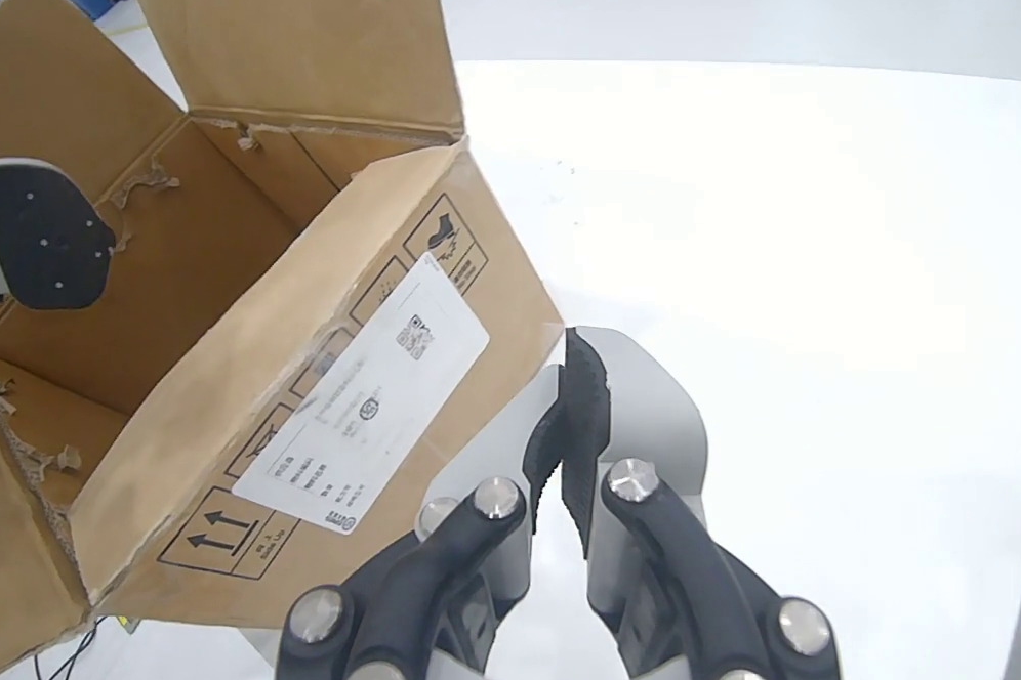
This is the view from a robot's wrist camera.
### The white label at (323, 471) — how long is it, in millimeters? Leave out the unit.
126

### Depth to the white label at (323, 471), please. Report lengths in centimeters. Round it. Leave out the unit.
22

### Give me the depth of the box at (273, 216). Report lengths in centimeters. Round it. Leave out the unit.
41

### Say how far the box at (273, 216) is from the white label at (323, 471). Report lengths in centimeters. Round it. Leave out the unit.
29

